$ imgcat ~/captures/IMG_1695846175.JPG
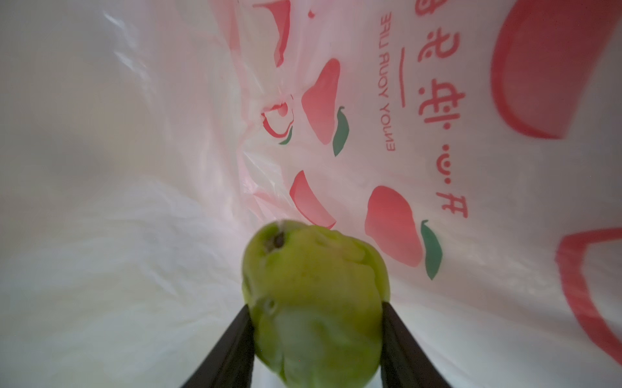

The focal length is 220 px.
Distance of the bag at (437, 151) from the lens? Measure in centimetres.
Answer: 11.0 centimeters
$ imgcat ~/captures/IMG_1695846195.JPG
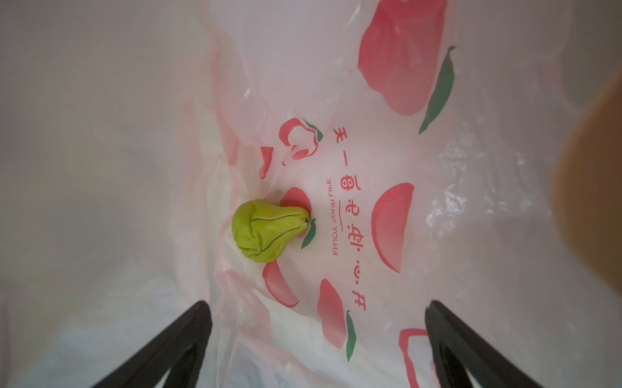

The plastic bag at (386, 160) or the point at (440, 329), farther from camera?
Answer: the plastic bag at (386, 160)
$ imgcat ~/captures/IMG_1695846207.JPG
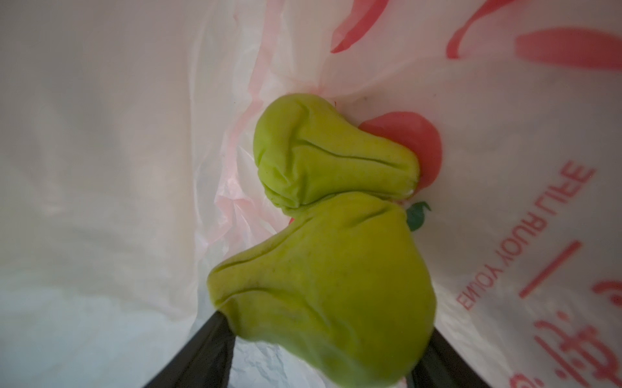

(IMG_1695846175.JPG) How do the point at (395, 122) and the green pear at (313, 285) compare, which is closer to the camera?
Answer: the green pear at (313, 285)
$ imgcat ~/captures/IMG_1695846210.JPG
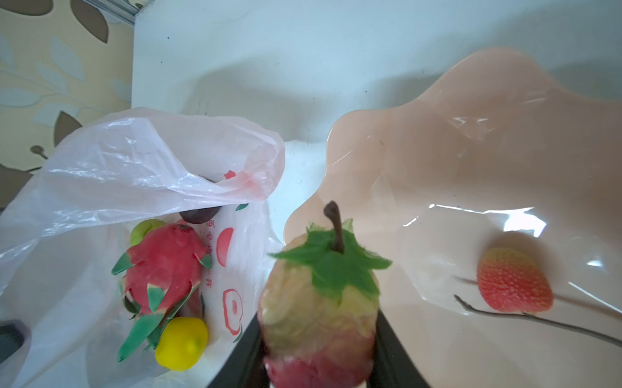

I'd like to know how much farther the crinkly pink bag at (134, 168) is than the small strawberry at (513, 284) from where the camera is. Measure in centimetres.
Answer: 2.4 centimeters
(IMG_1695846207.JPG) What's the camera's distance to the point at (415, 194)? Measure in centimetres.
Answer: 10.2 centimeters
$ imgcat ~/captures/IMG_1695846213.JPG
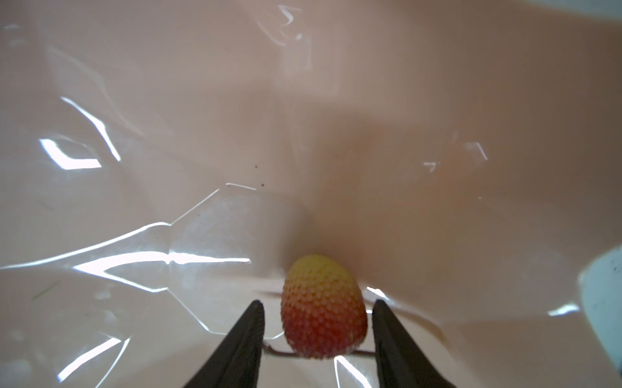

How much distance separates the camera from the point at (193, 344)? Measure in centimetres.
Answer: 11.2 centimeters
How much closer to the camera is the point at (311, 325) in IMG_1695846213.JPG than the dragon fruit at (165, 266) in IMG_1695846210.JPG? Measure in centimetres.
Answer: 20.7 centimeters
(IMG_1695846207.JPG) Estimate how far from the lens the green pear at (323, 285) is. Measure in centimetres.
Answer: 7.0 centimeters
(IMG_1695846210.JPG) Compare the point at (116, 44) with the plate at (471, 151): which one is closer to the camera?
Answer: the plate at (471, 151)
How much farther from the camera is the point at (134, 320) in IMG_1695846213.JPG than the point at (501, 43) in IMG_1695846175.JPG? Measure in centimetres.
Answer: 2.5 centimeters
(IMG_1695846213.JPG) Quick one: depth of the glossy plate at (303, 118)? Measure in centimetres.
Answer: 7.7 centimeters
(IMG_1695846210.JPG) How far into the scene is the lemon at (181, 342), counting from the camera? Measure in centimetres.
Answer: 30.3 centimeters
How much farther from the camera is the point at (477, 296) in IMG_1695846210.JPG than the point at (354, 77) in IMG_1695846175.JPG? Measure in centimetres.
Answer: 4.0 centimeters
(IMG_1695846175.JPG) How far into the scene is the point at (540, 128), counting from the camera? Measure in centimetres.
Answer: 7.7 centimeters
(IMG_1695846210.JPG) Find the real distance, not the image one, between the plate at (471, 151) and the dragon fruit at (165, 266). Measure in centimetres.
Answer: 36.9 centimeters
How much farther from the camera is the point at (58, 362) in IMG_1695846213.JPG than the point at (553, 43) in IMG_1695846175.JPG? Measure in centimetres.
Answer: 3.4 centimeters
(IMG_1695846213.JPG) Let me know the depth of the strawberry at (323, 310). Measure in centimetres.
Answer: 8.8 centimeters
